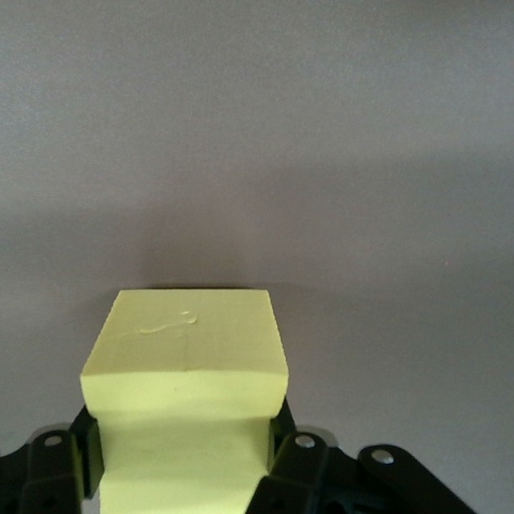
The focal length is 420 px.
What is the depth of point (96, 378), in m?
0.13
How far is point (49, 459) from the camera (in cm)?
10.6
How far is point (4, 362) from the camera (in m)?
0.20
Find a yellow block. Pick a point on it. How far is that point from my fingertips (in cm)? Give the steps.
Where the fingertips would meet: at (189, 418), depth ≈ 16.4 cm
Yellow block: at (184, 375), depth ≈ 12.8 cm
Ahead = object depth - fingertip depth = 12.8 - 16.4 = -3.6 cm
Right of the fingertips ≈ 0.1 cm
Down from the fingertips ≈ -2.7 cm
Distance = sqrt(ahead^2 + right^2 + down^2) = sqrt((-3.6)^2 + 0.1^2 + (-2.7)^2) = 4.5 cm
